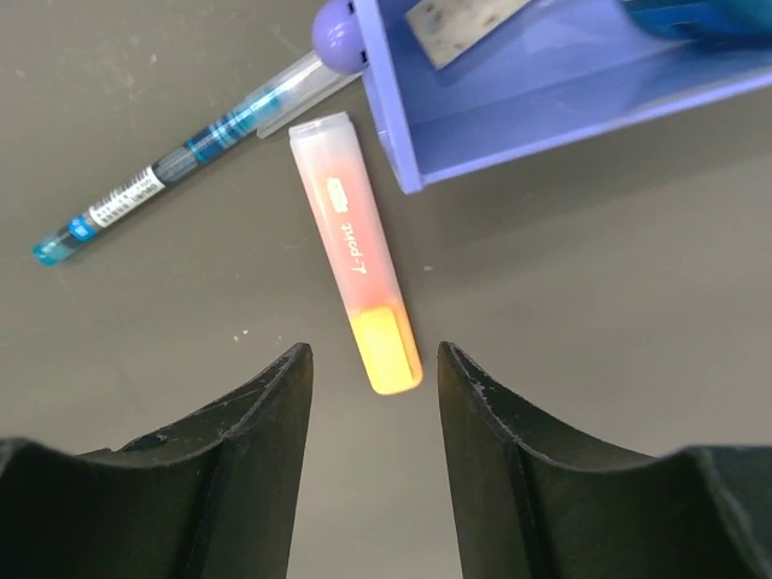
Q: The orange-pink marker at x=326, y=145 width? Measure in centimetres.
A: 2.3 cm
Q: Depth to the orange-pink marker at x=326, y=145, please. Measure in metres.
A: 0.166 m
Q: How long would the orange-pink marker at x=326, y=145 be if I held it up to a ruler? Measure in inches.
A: 4.5 in
